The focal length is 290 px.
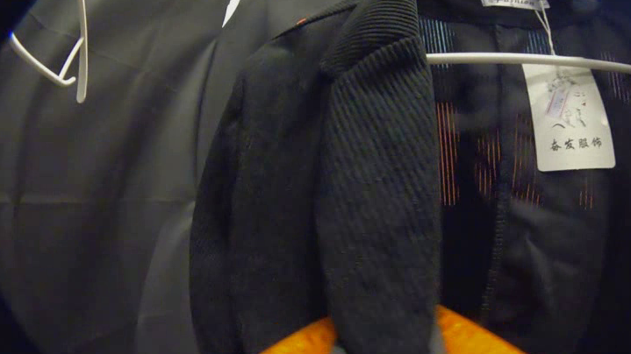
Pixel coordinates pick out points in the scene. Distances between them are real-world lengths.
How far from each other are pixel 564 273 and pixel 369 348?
0.366 ft

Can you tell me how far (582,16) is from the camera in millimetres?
96

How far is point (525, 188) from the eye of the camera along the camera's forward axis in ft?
0.381

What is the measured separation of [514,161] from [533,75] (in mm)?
63

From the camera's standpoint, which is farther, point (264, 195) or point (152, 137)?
point (152, 137)

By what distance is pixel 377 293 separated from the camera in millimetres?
91

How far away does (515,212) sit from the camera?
0.382 feet

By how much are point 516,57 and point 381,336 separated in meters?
0.173

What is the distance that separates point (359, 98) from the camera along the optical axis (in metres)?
0.114

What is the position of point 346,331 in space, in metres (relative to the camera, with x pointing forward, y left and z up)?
(0.092, -0.008, -0.067)

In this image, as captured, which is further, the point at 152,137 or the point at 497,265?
the point at 152,137

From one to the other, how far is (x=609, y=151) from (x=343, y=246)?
15.0cm

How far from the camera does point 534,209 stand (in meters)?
0.112

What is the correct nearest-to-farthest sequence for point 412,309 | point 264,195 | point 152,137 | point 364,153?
point 412,309 < point 364,153 < point 264,195 < point 152,137

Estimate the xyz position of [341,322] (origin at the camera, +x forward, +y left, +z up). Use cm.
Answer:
(9.5, -0.7, -6.3)

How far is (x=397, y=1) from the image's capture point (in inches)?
4.79

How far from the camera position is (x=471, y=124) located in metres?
0.134

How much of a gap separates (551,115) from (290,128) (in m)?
0.146

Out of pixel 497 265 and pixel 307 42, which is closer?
pixel 497 265

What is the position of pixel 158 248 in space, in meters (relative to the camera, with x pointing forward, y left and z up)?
(0.663, 0.446, -0.210)

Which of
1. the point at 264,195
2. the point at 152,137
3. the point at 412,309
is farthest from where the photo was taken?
the point at 152,137

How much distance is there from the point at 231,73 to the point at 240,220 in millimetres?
883

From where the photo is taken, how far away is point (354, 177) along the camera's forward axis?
105 millimetres
